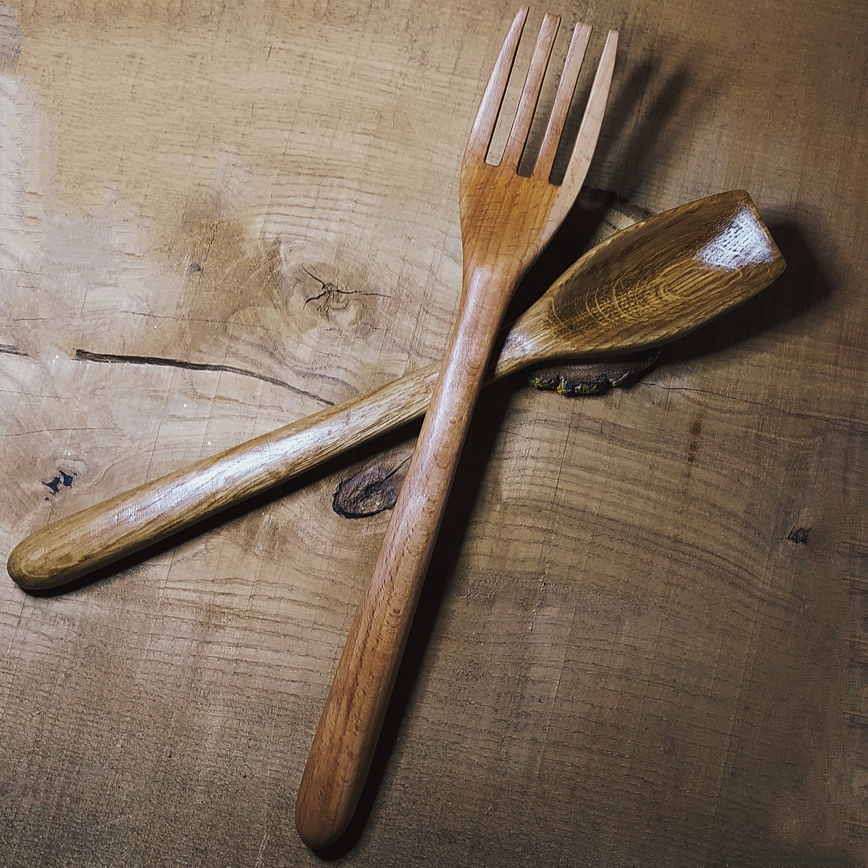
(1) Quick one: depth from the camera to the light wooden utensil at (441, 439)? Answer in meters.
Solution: 0.353m
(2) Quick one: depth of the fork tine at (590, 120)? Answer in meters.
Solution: 0.372m
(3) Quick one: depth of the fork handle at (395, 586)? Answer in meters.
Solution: 0.347m
